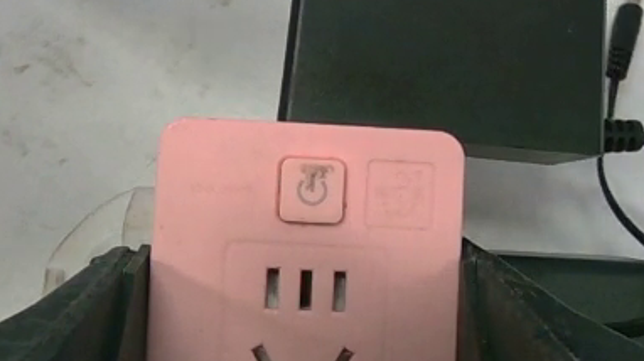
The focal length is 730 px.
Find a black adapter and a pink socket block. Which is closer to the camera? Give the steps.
Black adapter: at (444, 41), depth ≈ 16.0 cm
Pink socket block: at (304, 270), depth ≈ 13.6 cm
Comparison: 13.6 < 16.0
Closer to the camera: pink socket block
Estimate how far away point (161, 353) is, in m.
0.131
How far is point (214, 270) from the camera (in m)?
0.134
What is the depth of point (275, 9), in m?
0.249
